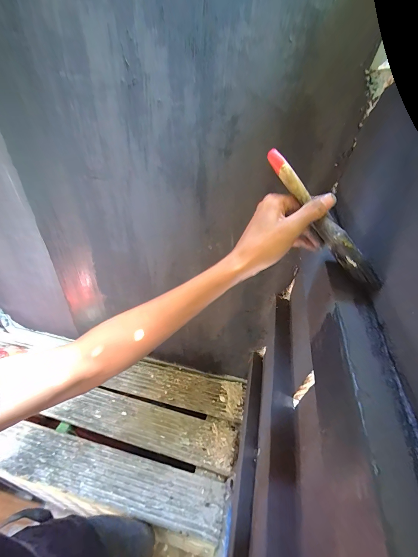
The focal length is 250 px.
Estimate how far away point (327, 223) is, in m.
0.278
